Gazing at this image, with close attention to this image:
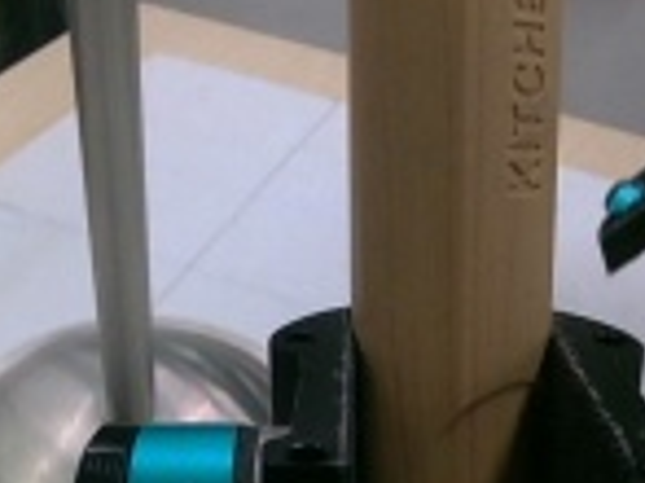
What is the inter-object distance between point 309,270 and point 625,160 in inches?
10.29

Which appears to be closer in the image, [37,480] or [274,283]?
[37,480]

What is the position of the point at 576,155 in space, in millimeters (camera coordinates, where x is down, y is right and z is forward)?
(-54, 165, 619)

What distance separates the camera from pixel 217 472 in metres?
0.08

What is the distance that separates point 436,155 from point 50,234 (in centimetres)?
40.7

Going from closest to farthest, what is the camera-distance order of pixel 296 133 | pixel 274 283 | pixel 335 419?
pixel 335 419
pixel 274 283
pixel 296 133

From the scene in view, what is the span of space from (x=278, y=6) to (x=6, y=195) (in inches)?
72.57

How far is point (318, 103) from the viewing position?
0.61 meters

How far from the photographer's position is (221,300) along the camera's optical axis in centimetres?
44.5

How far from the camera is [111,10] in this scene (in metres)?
0.26

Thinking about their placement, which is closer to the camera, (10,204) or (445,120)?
(445,120)

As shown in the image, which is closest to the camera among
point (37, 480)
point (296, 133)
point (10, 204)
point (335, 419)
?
point (335, 419)

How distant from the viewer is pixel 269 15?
7.276ft

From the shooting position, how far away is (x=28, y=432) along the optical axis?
360 millimetres

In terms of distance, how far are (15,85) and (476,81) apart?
580 millimetres

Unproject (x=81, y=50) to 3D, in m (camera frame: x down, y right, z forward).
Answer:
(-0.052, -0.066, 0.272)

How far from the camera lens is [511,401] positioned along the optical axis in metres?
0.10

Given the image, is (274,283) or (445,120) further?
(274,283)

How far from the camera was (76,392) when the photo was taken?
14.84 inches

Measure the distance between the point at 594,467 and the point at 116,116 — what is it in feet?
0.76

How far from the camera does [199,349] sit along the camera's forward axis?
408 mm

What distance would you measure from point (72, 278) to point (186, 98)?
18.6 cm

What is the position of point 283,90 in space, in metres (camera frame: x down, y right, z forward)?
(-0.094, -0.024, 0.620)
